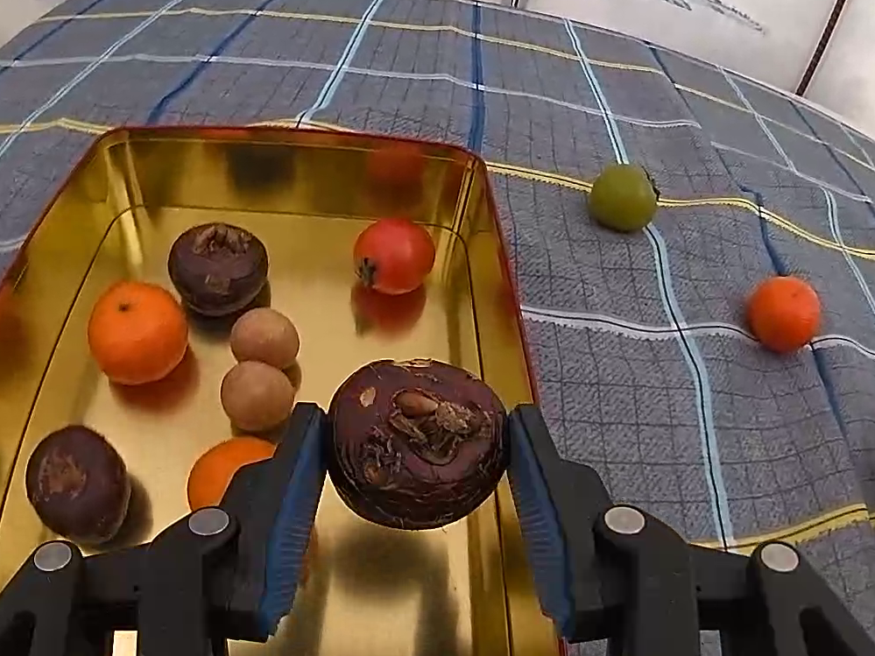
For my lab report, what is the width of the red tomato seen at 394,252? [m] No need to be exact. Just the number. 0.03
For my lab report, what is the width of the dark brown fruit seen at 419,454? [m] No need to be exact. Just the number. 0.03
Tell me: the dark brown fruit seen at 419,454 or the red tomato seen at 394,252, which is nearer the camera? dark brown fruit
